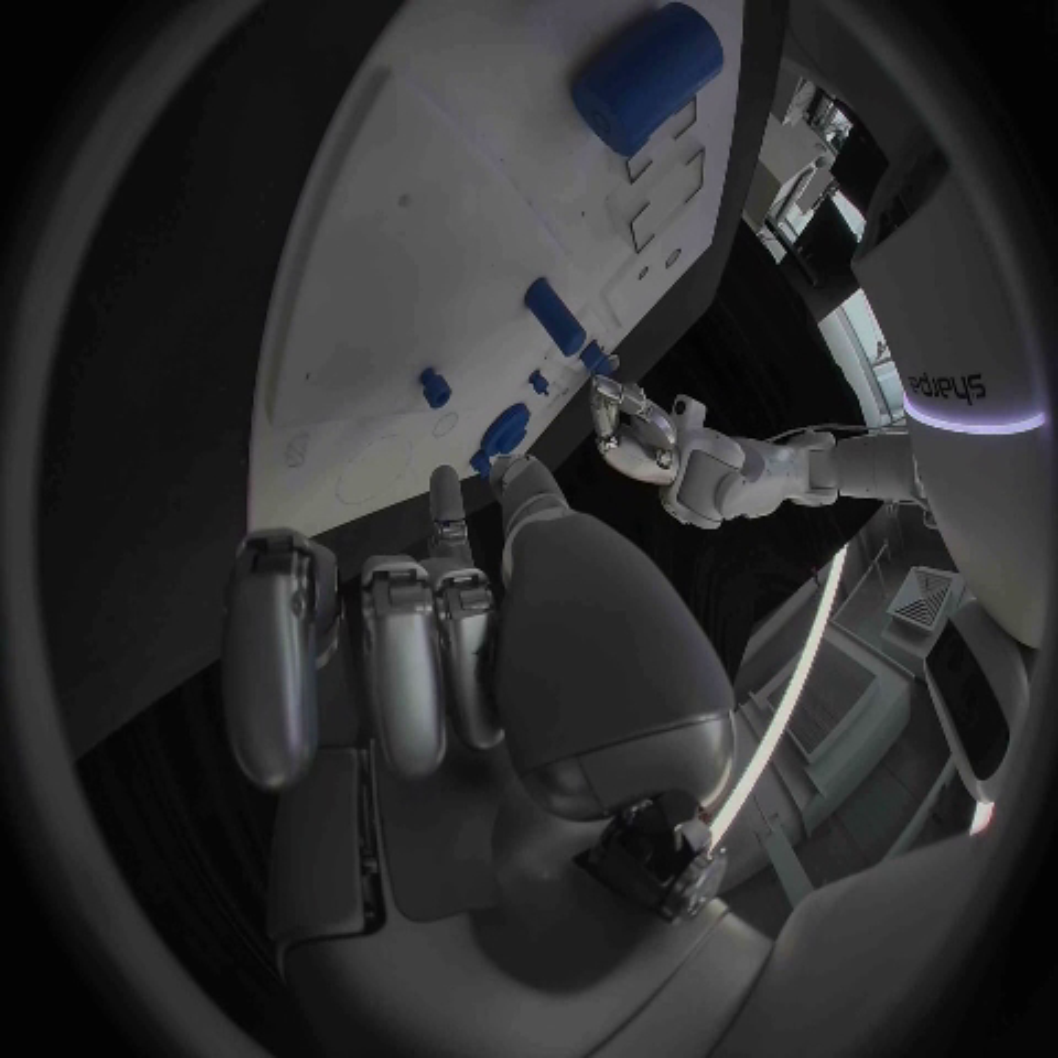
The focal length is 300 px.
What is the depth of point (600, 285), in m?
0.21
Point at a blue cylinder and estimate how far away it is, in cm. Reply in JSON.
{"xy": [552, 314], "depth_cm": 14.0}
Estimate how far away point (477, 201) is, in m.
0.08
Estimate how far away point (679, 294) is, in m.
0.36
